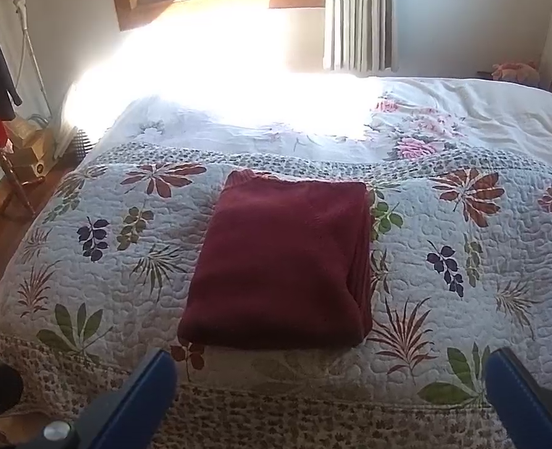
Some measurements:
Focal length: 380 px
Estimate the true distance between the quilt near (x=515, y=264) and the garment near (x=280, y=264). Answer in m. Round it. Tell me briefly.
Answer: Best guess: 0.4 meters.
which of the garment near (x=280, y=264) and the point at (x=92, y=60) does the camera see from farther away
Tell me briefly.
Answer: It would be the point at (x=92, y=60).
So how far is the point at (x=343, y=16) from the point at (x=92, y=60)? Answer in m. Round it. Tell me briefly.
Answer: Roughly 1.8 meters.
